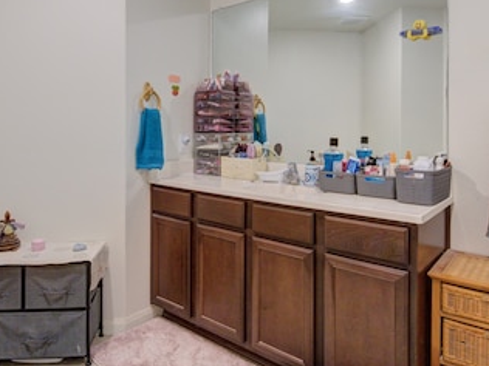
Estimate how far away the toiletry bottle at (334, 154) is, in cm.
222.6
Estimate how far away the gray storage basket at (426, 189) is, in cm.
177.2
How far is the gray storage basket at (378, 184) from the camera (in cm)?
193.7
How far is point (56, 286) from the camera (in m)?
2.127
